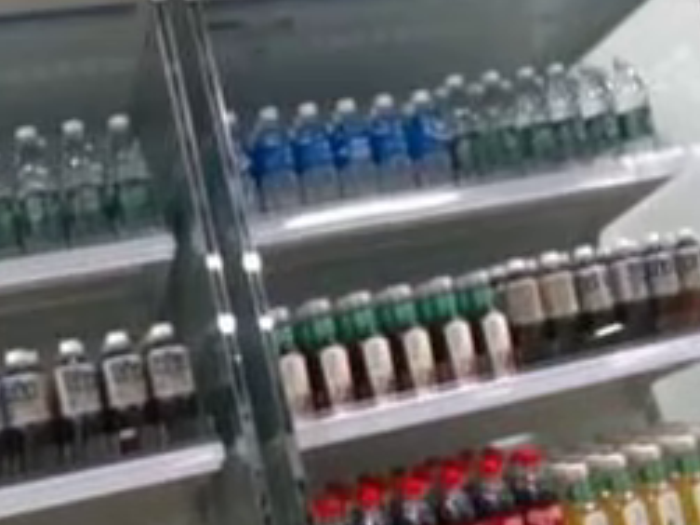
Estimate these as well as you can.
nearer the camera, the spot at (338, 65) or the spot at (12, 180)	the spot at (12, 180)
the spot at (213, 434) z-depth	136 cm
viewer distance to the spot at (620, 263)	170 cm
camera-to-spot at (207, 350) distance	134 cm
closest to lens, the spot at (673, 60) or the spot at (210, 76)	the spot at (210, 76)
